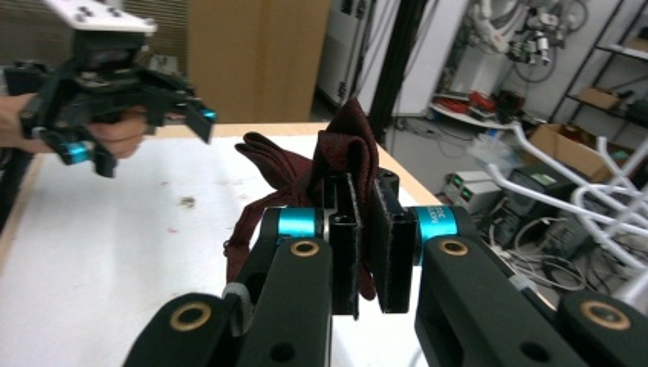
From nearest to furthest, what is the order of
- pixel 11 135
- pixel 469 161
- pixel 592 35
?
pixel 11 135, pixel 469 161, pixel 592 35

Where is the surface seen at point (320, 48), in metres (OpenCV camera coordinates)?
(-0.024, -0.819, 2.018)

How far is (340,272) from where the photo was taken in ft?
0.273

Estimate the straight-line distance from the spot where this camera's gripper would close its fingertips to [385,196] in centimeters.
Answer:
2.2

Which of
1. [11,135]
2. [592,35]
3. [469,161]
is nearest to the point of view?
[11,135]

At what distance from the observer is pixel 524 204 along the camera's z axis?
1.469 metres

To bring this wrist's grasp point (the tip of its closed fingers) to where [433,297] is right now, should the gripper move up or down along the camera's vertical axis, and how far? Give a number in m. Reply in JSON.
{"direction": "down", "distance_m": 0.018}

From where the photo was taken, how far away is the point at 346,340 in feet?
1.034

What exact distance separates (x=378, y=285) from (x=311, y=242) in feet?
0.101

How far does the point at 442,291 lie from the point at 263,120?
2122 millimetres

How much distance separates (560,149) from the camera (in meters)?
2.246

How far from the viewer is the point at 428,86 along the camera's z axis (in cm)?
260.9

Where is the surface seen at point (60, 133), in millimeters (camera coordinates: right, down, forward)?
(-192, -36, 240)

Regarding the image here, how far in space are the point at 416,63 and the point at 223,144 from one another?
85.97 inches

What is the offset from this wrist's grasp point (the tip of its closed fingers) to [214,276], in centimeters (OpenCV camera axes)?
(-12.3, 9.1, 23.5)

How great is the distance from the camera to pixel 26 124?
238 millimetres

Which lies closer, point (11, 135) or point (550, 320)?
point (550, 320)

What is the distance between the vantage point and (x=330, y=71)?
2461 millimetres

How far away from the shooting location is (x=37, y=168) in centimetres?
43.5

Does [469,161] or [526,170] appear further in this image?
[469,161]

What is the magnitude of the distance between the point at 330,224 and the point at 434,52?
2.681m

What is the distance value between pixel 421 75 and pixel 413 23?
1318 millimetres

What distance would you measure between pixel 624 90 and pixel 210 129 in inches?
133.37

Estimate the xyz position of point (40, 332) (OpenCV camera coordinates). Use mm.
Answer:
(-232, 123, 270)

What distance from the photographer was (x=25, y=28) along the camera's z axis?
1673 millimetres

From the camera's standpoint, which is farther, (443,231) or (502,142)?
(502,142)

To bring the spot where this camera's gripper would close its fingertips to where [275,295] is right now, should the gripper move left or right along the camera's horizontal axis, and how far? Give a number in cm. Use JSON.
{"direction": "left", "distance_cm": 1.7}
